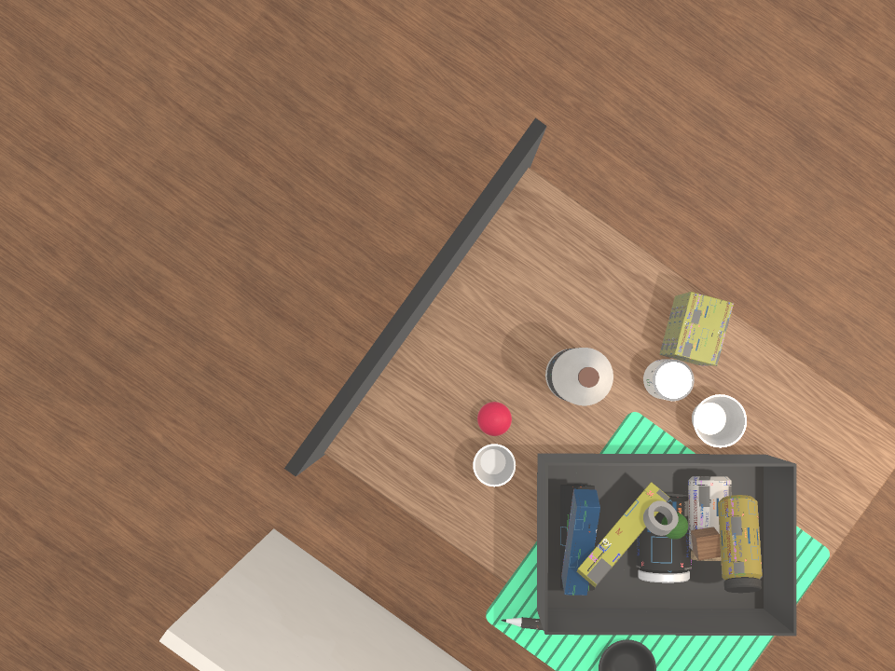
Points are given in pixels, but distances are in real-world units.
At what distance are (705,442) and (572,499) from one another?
0.24 m

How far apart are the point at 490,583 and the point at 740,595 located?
35.25 inches

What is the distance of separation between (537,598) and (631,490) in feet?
0.78

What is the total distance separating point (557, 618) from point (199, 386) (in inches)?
47.45

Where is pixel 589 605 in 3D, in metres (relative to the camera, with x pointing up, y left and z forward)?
(-0.448, -0.236, 2.450)

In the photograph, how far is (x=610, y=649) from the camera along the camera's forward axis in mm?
2433

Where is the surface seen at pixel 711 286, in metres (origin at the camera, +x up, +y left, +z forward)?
(0.108, -0.583, 3.254)

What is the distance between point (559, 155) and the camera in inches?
128.35

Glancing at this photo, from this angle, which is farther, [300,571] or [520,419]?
[300,571]

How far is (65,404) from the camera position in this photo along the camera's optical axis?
3.26m

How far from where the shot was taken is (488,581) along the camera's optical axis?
10.651ft

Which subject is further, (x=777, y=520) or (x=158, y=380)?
(x=158, y=380)

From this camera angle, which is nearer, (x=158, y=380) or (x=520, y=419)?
(x=520, y=419)

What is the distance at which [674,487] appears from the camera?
2452 mm

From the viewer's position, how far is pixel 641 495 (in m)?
2.32

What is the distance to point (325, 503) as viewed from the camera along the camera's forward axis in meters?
3.25

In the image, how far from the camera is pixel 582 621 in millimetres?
2327
